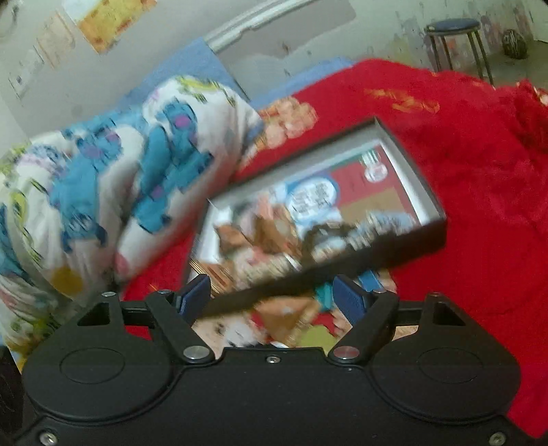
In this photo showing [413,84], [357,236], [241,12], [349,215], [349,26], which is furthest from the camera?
[349,26]

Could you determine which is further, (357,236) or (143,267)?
(143,267)

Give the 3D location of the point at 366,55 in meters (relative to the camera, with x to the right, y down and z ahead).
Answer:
(0.480, -0.830, 1.062)

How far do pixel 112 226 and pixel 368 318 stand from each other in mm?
530

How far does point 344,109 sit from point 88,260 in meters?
0.622

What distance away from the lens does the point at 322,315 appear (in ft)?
0.759

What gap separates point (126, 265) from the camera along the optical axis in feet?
1.549

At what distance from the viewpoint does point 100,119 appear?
0.579m

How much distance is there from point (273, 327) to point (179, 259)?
28.0cm

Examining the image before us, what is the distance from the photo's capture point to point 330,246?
0.905 feet

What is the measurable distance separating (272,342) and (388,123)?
13.76 inches

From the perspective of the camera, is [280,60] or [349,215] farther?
[280,60]

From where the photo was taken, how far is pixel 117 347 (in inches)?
2.02

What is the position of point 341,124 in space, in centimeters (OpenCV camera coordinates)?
(12.8, -17.2, 44.5)

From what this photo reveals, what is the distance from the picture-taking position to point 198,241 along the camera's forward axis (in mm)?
394

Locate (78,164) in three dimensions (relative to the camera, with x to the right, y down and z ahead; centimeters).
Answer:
(-43.0, -11.5, 43.6)

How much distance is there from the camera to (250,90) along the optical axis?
110.8 centimetres

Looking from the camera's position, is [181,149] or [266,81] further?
[266,81]

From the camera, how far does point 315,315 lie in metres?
0.232

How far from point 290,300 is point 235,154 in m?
0.395

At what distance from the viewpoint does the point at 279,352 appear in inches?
2.29

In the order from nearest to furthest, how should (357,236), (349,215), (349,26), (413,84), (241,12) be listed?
(357,236)
(349,215)
(413,84)
(241,12)
(349,26)

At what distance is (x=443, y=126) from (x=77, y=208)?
645mm
